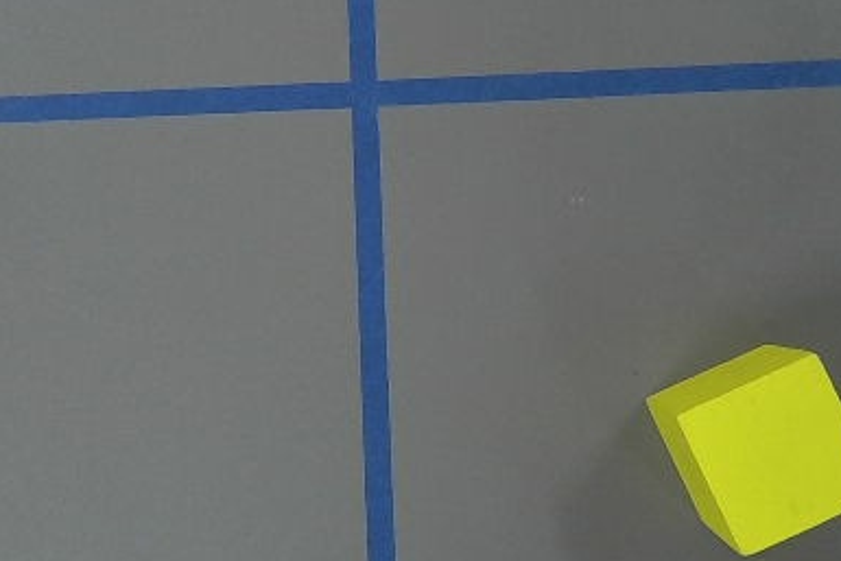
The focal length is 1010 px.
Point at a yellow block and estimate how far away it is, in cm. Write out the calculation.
Position in the image: (756, 431)
Endpoints: (725, 363), (803, 528)
Size in the image = √((803 - 725)² + (528 - 363)²) = 183 px
Real size ≈ 6.0 cm
Depth = focal length × real size / size in the image = 1010 × 6.0 / 183 = 33.1 cm
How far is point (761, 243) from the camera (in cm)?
37.3
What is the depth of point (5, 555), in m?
0.37
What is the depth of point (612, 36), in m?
0.38
